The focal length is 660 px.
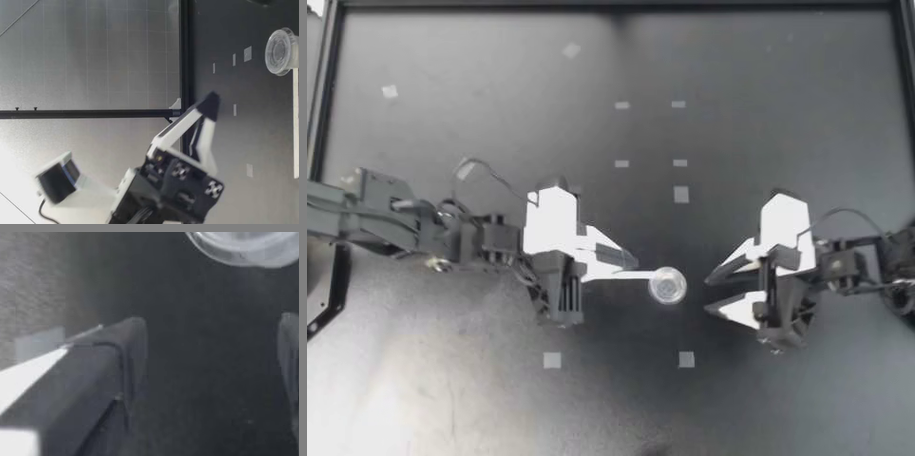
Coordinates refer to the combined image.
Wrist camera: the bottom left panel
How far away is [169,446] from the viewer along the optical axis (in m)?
0.201

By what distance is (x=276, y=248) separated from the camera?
203 millimetres

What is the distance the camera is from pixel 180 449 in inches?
7.86

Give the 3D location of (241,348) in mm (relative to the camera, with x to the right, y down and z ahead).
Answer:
(28, 1, 202)

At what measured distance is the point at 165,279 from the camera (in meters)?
0.219

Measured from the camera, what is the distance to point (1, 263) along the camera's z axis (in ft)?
0.805

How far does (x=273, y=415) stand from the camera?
0.192m

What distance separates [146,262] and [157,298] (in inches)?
0.57

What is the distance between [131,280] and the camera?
223mm

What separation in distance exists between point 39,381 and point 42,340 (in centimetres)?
14.4

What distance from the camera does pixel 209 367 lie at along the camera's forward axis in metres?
0.204

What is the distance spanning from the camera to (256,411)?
7.65 inches

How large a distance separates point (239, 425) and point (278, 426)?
1.2 centimetres

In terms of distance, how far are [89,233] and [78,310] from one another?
1.14 inches

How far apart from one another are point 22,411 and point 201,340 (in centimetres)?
13.5

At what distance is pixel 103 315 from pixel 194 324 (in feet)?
0.107

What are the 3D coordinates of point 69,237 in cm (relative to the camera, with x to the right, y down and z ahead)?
(-2.8, -3.8, 23.8)

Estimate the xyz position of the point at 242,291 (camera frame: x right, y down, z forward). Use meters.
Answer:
(0.029, -0.017, 0.208)
